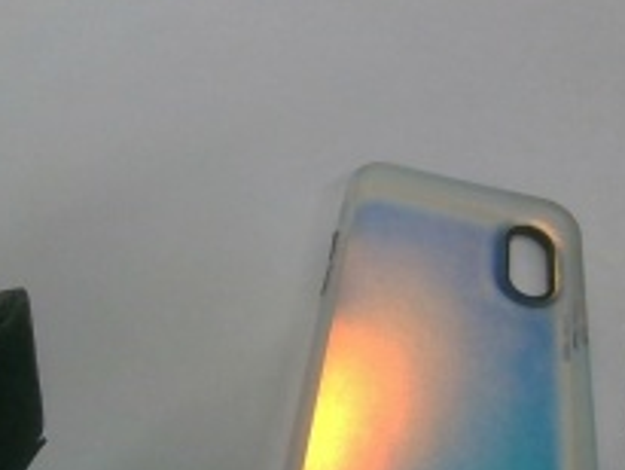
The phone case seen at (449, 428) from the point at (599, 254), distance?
8.9 cm
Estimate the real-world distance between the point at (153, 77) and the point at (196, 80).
1.6 cm
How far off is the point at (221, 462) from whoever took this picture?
15.7 cm
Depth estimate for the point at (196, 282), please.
18.9 cm
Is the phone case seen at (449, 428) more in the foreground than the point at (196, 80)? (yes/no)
yes
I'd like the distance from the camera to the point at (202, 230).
20.2 cm
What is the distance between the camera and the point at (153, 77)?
24.4 cm
